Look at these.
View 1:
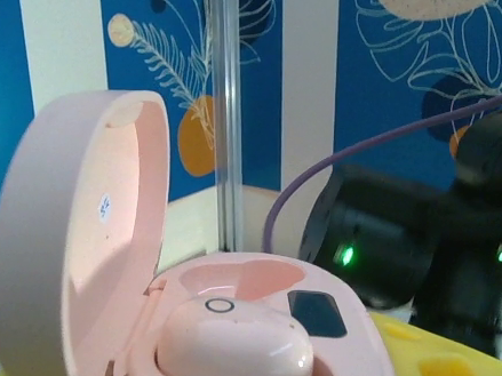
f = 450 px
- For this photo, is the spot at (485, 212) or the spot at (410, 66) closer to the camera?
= spot at (485, 212)
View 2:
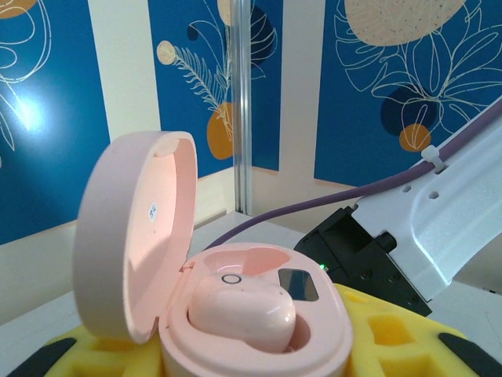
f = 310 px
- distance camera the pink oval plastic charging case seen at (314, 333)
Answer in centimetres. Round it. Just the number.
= 6
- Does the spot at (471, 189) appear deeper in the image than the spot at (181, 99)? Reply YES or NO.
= NO
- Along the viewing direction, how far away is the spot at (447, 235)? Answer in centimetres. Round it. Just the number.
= 17
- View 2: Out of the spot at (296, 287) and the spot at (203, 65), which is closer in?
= spot at (296, 287)
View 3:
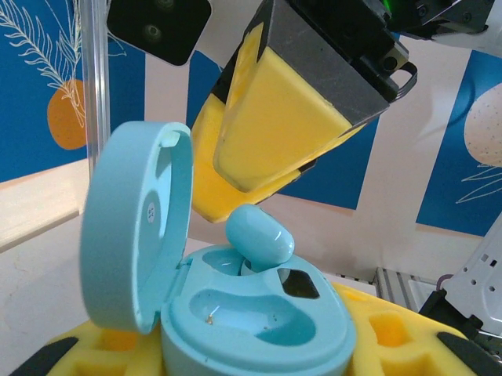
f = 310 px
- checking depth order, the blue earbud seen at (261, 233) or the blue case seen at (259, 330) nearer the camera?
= blue case
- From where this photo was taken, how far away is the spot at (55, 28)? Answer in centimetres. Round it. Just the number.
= 62
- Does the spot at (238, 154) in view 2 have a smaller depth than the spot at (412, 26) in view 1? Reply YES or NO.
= NO
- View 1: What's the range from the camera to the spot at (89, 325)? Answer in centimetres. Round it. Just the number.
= 7
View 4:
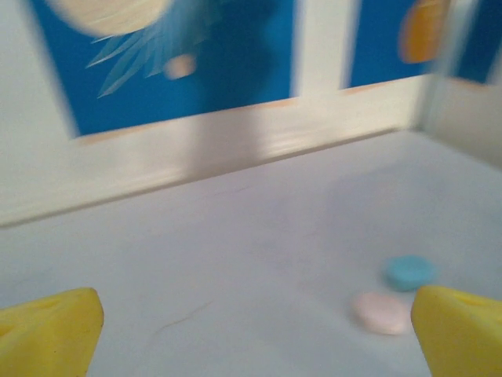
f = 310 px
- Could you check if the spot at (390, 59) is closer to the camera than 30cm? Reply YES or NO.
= NO
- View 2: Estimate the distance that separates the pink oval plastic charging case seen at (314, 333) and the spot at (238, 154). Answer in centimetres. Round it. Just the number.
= 88
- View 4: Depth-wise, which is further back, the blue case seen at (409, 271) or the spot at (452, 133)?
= spot at (452, 133)
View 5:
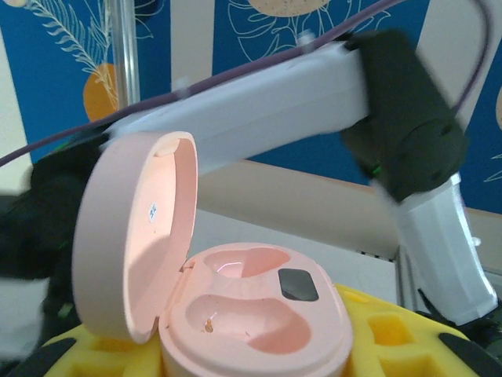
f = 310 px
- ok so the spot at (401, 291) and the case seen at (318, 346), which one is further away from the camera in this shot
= spot at (401, 291)
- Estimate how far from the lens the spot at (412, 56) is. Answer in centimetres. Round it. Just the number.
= 19
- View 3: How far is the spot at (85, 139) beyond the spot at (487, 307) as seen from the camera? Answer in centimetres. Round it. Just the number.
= 44
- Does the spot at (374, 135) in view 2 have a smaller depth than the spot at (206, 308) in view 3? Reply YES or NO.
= NO
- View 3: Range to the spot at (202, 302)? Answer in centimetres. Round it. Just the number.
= 8
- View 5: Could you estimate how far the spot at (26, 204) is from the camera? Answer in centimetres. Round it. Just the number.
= 20
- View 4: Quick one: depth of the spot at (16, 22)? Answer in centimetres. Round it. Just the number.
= 40
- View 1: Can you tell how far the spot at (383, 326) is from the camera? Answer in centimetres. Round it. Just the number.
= 8
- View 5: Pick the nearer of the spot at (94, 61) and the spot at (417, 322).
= spot at (417, 322)
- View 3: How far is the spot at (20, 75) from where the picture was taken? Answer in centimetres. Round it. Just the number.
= 57
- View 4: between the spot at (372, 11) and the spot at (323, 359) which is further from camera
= spot at (372, 11)
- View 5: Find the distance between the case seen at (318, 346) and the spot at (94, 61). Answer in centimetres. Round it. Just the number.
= 81
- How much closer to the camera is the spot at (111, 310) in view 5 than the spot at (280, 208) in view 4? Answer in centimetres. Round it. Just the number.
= 49
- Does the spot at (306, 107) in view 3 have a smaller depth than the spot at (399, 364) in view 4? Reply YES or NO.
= YES
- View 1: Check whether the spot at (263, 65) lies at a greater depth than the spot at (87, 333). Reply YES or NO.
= YES
